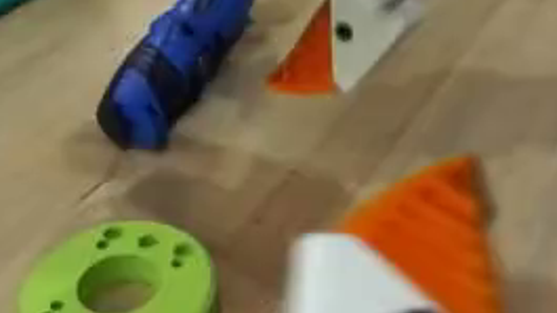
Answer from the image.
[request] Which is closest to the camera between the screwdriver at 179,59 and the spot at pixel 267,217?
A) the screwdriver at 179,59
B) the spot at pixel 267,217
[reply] B
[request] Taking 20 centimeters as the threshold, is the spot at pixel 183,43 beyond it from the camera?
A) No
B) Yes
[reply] B
